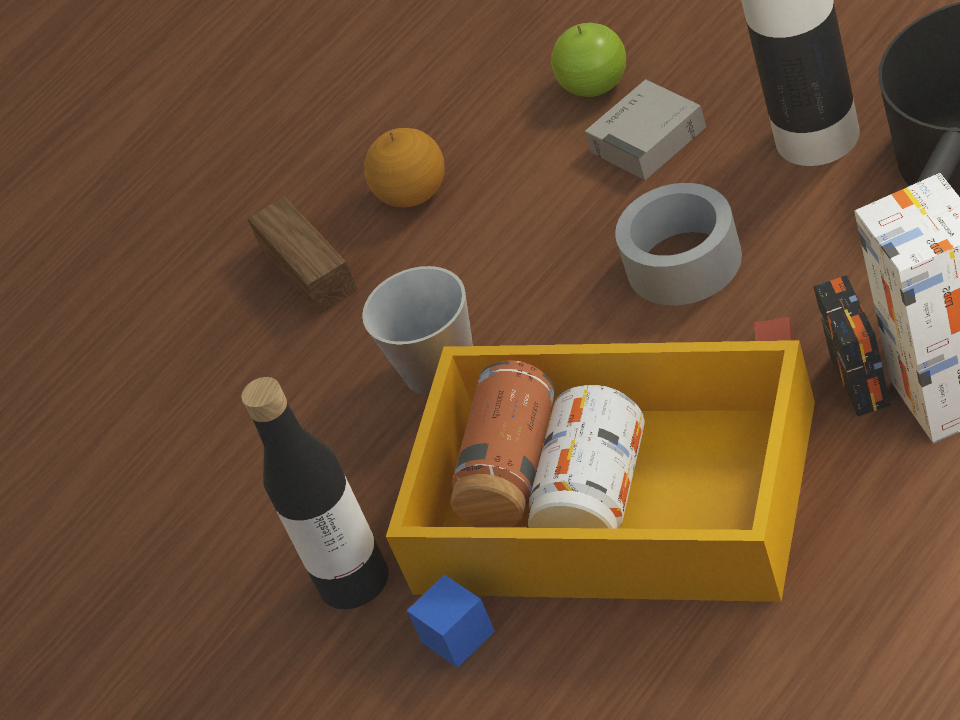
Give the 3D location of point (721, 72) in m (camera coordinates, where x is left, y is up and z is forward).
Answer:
(-0.227, 0.271, 2.239)

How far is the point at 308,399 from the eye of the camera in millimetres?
2088

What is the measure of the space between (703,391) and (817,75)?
31.3 cm

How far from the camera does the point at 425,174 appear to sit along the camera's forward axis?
218.3cm

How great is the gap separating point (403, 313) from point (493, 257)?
12.7 cm

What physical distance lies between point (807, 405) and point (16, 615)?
68.4 centimetres

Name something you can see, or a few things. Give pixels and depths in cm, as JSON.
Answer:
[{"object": "box", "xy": [645, 129], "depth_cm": 216.9}]

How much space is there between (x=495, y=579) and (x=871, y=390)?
334mm

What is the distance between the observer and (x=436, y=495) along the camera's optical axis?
1.929 meters

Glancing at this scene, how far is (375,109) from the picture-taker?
2.340 m

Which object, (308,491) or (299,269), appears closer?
(308,491)

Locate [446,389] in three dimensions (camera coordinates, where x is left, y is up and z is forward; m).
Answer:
(0.028, -0.024, 1.955)

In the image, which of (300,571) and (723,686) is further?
(300,571)

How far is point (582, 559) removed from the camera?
5.965 ft

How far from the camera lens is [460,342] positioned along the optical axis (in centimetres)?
201.3

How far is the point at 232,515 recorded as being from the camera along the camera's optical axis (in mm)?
2017

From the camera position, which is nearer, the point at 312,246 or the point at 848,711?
the point at 848,711

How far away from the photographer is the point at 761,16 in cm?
200.8
